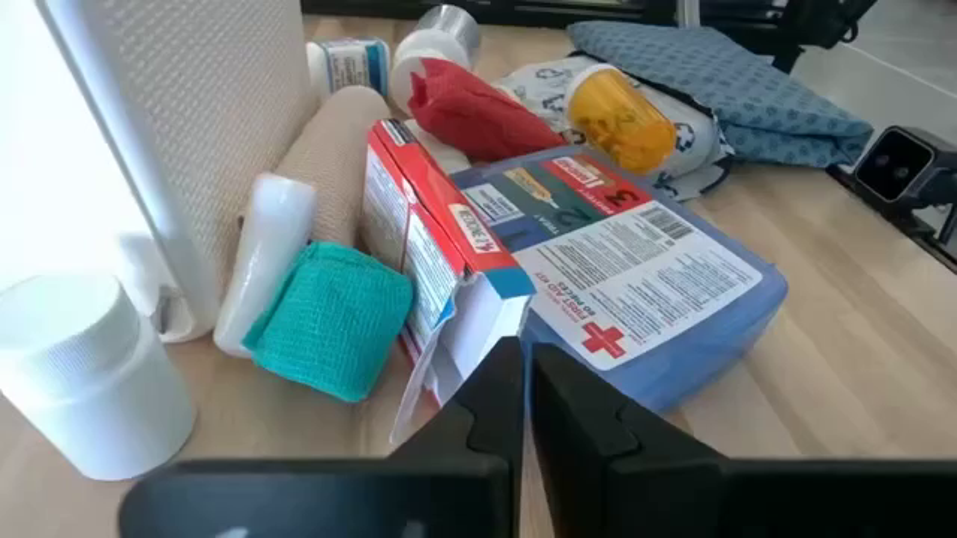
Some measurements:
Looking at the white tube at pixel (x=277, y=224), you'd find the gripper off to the right in this shot.
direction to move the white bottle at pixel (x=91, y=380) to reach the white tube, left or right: right
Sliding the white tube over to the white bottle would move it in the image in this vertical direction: down.
